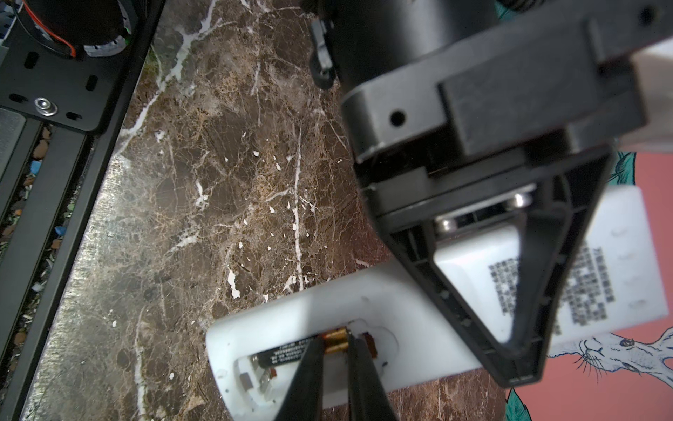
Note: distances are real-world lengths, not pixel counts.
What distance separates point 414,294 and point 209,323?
0.248 m

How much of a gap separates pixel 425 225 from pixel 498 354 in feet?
0.192

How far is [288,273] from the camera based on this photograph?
304 mm

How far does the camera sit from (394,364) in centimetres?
9.6

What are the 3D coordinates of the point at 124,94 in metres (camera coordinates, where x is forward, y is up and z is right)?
(0.243, 0.120, -0.217)

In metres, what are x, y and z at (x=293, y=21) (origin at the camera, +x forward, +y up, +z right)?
(0.349, 0.273, -0.060)

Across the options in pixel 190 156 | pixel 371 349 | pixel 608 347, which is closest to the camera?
pixel 371 349

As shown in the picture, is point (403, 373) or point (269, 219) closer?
point (403, 373)

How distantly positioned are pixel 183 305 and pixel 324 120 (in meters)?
0.286

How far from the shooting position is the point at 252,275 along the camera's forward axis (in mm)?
283

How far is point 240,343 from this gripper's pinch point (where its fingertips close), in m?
0.039

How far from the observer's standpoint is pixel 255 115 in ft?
1.006

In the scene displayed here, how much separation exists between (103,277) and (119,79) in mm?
185

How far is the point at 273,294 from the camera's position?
0.293 m

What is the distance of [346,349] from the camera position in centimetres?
9.5

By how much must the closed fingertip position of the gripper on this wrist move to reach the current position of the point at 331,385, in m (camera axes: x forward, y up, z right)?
(0.005, -0.015, 0.000)

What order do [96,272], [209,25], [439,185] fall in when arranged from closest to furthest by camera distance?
1. [439,185]
2. [96,272]
3. [209,25]

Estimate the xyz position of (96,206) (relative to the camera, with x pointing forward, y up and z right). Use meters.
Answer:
(0.225, 0.011, -0.226)

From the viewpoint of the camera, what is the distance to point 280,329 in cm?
9.9

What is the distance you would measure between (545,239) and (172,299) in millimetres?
298

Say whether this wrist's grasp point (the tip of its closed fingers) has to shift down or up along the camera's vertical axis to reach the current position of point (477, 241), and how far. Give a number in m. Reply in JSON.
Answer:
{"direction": "up", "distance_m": 0.042}

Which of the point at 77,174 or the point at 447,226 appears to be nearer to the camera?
the point at 447,226

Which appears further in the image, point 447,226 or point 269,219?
point 269,219

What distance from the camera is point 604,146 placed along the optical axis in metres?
0.061

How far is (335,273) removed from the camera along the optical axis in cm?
33.6

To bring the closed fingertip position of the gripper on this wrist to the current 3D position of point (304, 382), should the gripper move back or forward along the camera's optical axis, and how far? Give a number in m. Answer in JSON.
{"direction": "back", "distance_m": 0.026}

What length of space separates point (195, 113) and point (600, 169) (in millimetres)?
329
